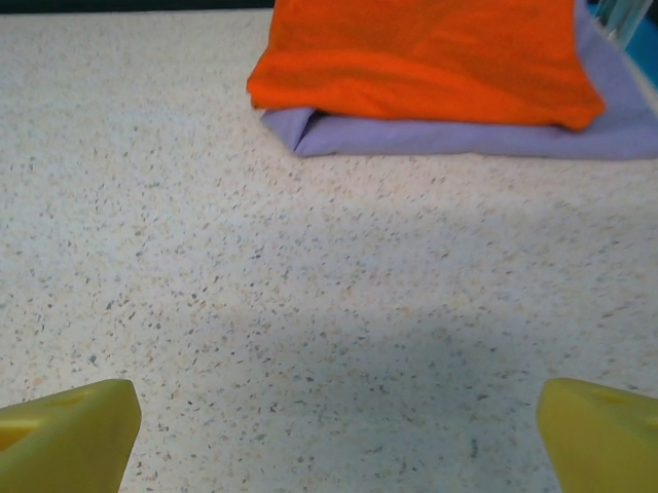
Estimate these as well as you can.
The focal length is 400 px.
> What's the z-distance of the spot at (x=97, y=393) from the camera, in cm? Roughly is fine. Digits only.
8
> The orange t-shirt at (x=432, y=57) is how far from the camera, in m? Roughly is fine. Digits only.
0.29
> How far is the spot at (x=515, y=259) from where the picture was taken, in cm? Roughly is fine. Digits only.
24
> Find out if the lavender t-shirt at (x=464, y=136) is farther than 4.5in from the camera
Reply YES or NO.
YES
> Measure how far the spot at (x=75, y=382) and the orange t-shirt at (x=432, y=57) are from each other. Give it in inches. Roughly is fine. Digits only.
12
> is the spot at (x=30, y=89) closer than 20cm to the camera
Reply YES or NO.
NO
